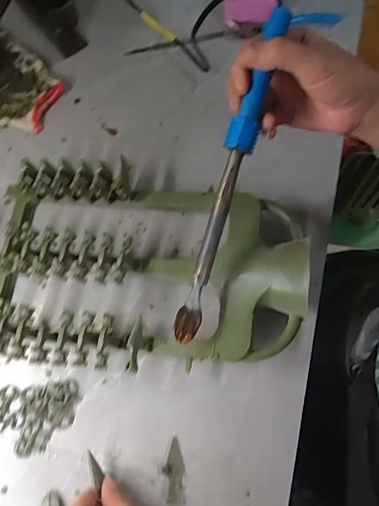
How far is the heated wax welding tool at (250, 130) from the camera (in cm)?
32.6
